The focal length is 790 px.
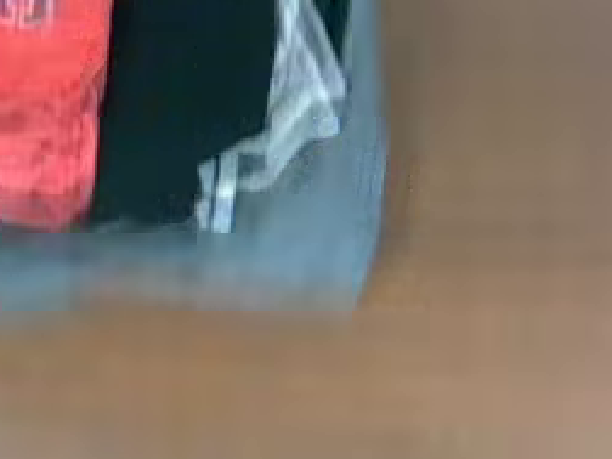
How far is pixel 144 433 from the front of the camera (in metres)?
0.460

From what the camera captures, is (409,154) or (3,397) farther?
(409,154)

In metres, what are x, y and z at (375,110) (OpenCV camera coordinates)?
(0.038, -0.072, 0.509)

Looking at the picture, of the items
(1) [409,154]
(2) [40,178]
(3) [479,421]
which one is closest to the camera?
(2) [40,178]

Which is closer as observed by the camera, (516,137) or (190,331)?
(190,331)

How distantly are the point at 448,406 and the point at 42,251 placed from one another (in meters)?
0.248

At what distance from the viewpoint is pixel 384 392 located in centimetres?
47.8

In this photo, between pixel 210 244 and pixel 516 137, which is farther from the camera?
pixel 516 137

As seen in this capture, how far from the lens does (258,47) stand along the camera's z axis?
0.380 meters

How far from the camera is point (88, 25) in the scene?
1.232 ft

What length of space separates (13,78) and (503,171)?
0.308m

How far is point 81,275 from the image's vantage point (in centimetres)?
42.6

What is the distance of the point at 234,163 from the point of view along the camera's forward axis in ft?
1.330

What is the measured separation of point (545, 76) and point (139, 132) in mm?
289

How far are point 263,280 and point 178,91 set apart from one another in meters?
0.126

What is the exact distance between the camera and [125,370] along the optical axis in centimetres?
47.2

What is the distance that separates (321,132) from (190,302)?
0.465 feet

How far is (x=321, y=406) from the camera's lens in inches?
18.61

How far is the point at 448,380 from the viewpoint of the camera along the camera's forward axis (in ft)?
1.583

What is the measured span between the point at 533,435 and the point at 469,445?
0.114 feet

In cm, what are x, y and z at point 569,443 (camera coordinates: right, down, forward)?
(14.2, 12.0, 47.5)

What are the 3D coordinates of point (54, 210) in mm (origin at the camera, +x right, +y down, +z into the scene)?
(-120, -10, 365)

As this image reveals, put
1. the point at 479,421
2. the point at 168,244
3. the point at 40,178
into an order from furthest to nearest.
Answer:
the point at 479,421, the point at 168,244, the point at 40,178
